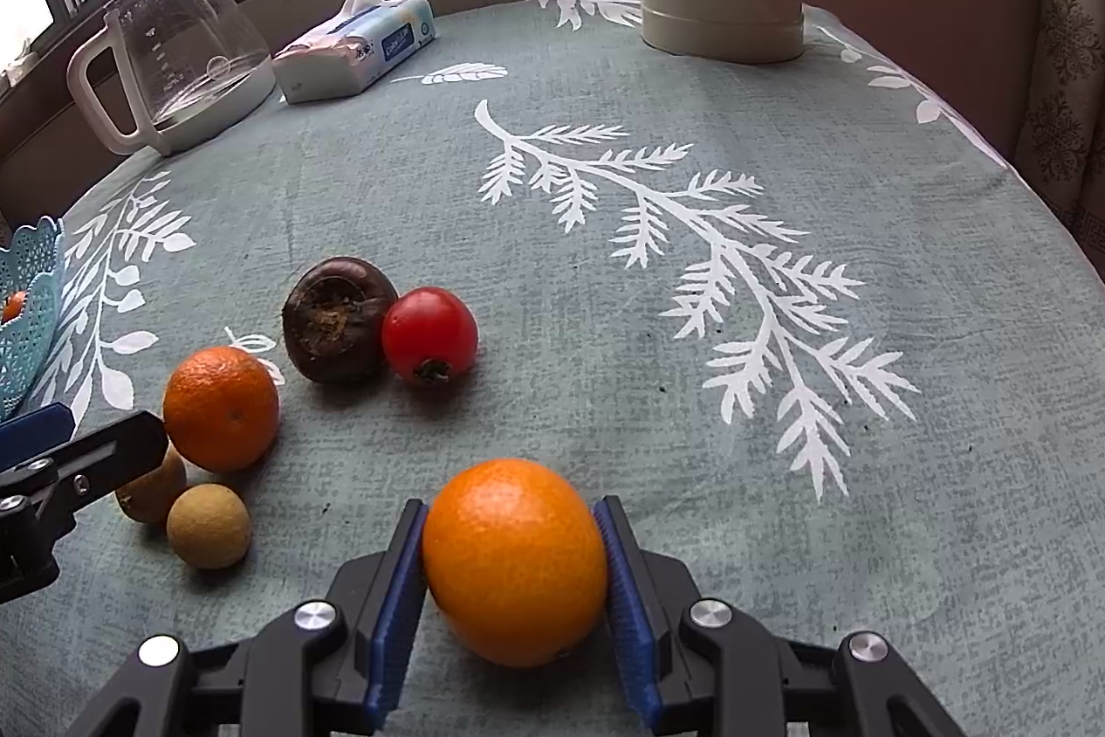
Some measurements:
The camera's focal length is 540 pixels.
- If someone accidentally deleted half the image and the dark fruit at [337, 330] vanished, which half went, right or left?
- Left.
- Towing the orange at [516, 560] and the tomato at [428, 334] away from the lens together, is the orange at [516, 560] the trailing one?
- Yes.
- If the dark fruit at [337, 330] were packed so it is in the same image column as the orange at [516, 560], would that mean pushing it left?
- No.
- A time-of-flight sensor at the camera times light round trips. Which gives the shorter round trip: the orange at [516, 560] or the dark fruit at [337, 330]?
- The orange.
